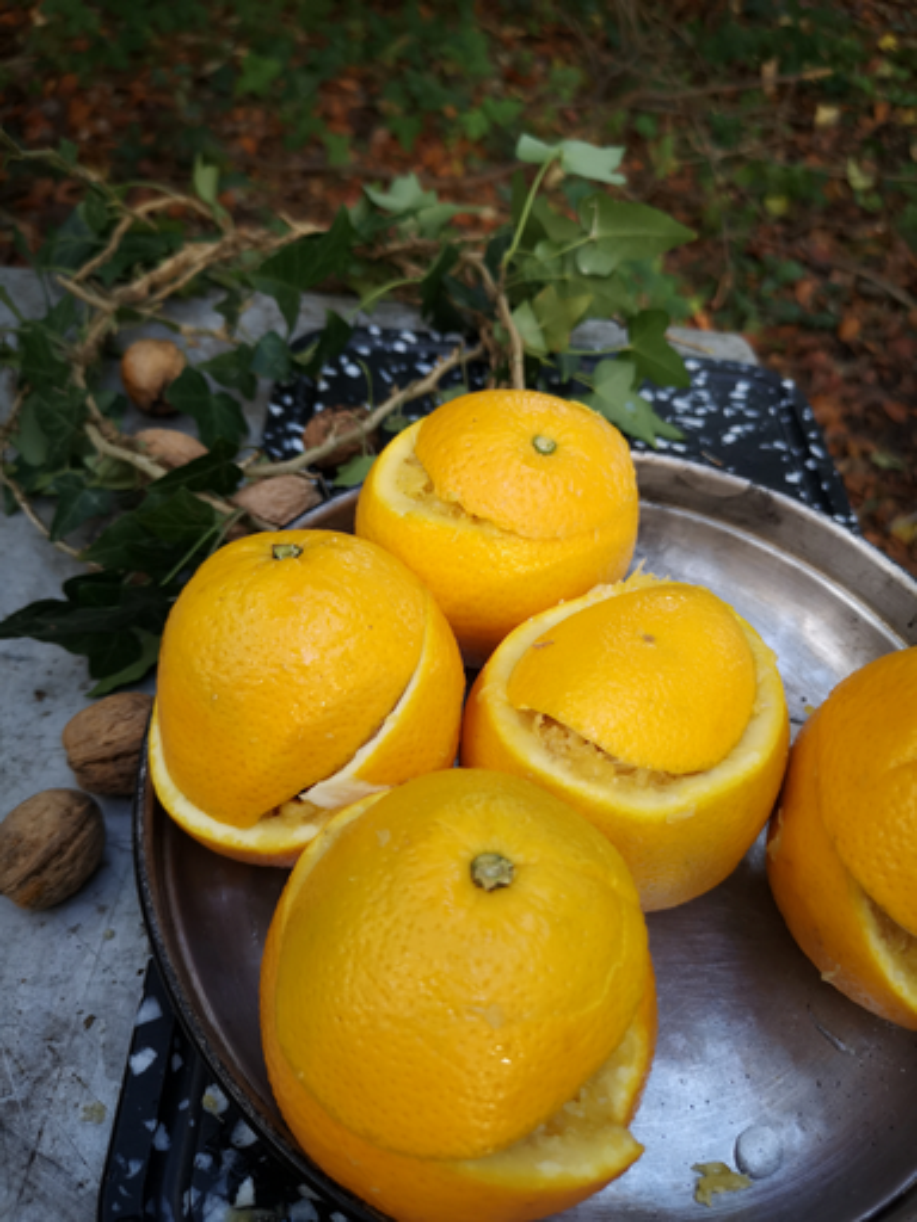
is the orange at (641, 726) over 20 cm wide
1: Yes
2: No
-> 2
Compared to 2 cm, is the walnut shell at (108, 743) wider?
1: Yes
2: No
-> 1
